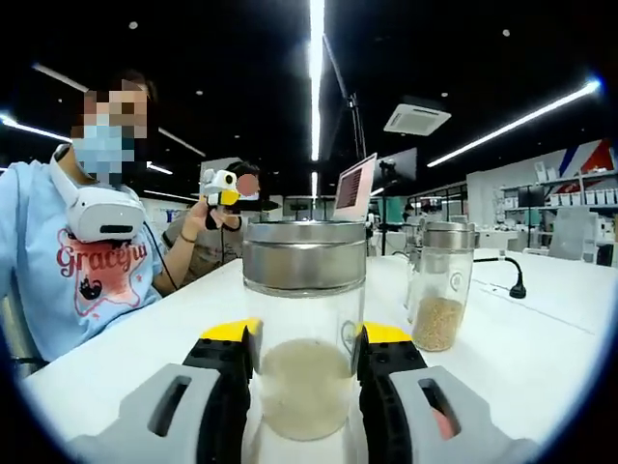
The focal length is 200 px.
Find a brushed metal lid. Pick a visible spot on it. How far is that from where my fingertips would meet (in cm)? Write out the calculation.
Where the fingertips would meet: at (323, 314), depth ≈ 12.8 cm
Brushed metal lid: at (303, 253), depth ≈ 7.0 cm
Forward = object depth - fingertip depth = 7.0 - 12.8 = -5.8 cm
Right of the fingertips ≈ -1.2 cm
Down from the fingertips ≈ -4.8 cm
Straight-line distance = sqrt(forward^2 + right^2 + down^2) = sqrt((-5.8)^2 + (-1.2)^2 + (-4.8)^2) = 7.6 cm
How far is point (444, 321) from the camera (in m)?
0.139
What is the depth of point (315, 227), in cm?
7.1
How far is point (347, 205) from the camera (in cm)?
81.1
